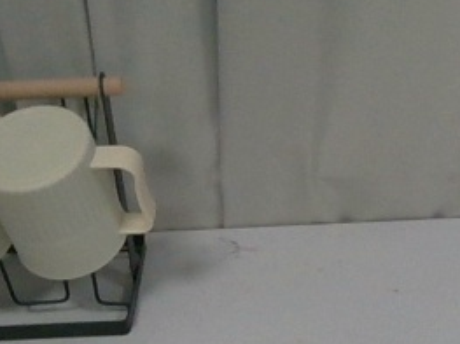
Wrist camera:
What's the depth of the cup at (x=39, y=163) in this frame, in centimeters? 42.7 cm.
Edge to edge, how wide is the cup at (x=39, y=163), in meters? 0.094 m.
